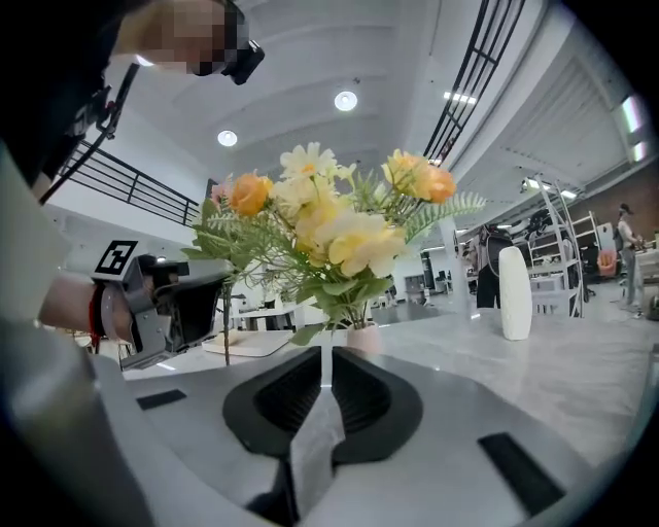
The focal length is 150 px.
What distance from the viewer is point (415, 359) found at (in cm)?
30.9

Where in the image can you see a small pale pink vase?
[361,334]

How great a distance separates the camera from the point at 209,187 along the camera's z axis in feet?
11.368
